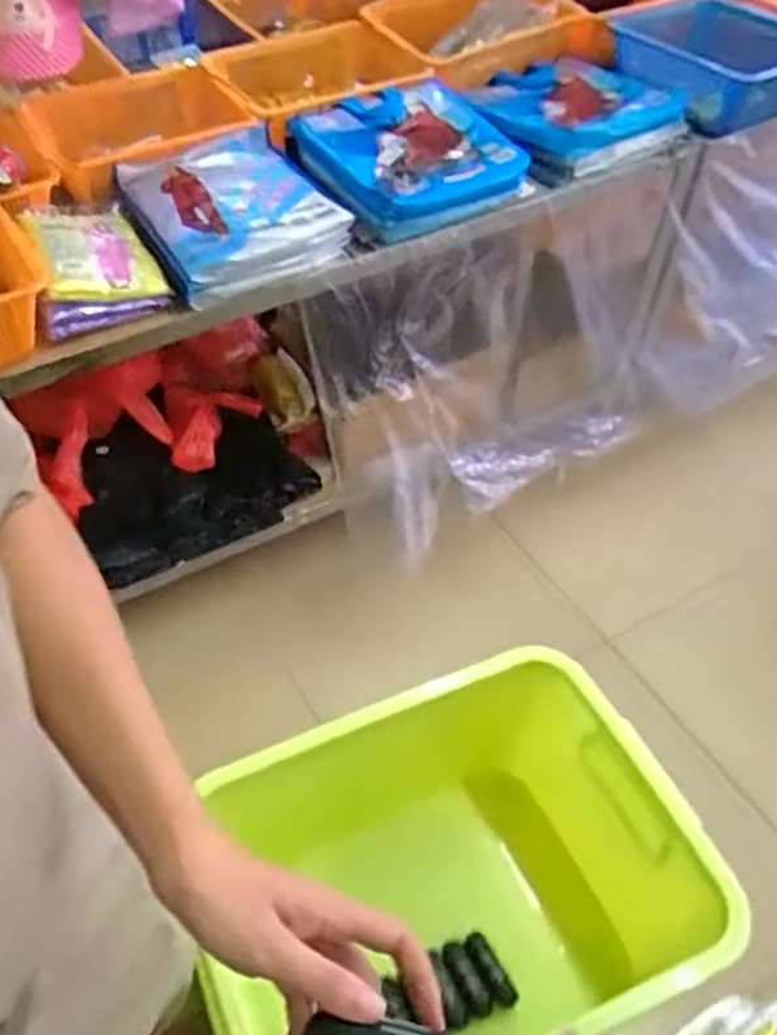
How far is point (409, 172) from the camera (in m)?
1.42
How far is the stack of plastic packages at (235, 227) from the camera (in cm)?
137.5
